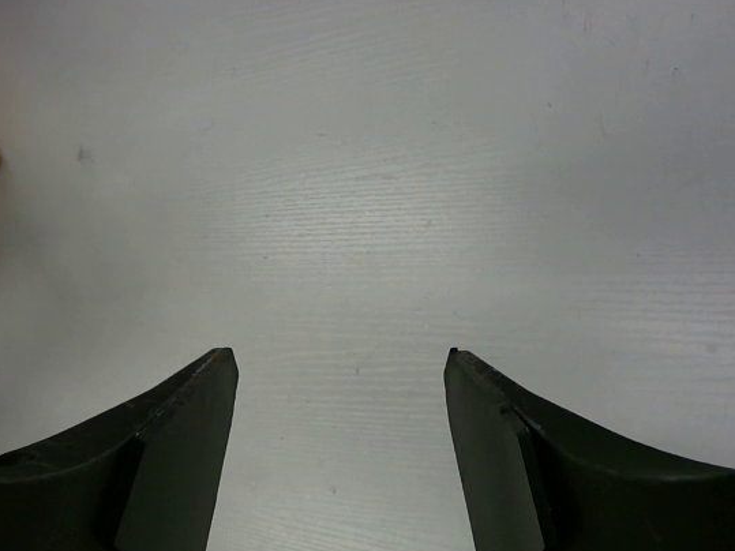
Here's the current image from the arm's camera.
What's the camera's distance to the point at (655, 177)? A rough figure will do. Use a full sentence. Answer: The estimated depth of the point at (655, 177) from the camera is 0.26 m.
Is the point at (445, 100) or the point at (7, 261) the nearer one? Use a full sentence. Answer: Between the point at (445, 100) and the point at (7, 261), the lens is nearest to the point at (445, 100).
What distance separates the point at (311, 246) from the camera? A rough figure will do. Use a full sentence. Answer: The estimated depth of the point at (311, 246) from the camera is 0.32 m.
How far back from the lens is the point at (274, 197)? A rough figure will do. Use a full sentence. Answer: The distance between the lens and the point at (274, 197) is 0.33 m.
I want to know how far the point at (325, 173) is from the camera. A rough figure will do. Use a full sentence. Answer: The distance from the camera to the point at (325, 173) is 0.32 m.
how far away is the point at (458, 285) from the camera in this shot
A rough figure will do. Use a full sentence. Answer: From where the picture was taken, the point at (458, 285) is about 0.28 m away.
